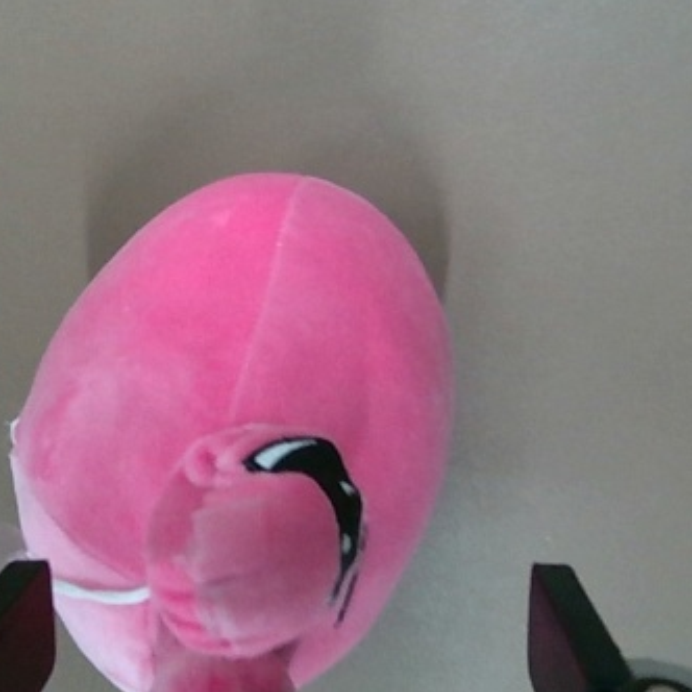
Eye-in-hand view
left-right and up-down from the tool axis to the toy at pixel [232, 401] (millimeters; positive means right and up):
(-20, 30)
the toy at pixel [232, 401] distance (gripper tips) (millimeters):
72
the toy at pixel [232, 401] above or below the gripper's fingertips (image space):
above
